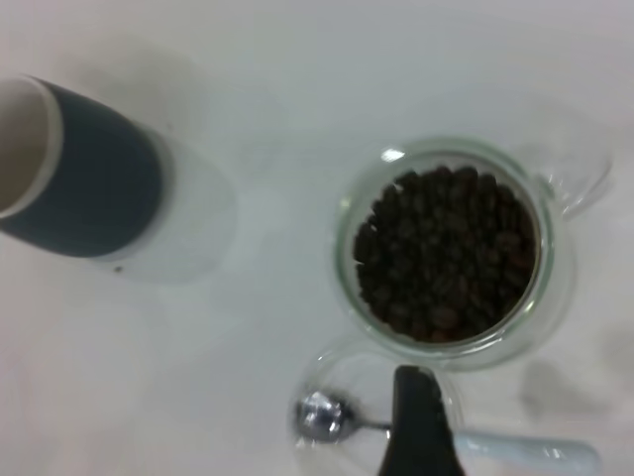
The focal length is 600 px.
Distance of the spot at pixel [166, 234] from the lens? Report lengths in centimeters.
38.2 centimeters
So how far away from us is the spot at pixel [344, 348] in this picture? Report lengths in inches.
13.0 inches
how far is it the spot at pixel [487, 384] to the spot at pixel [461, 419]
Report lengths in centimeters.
2.3 centimeters
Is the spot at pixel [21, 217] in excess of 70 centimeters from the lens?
no
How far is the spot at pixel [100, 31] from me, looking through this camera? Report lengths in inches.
16.9 inches
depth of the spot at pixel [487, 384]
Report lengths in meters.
0.303 meters
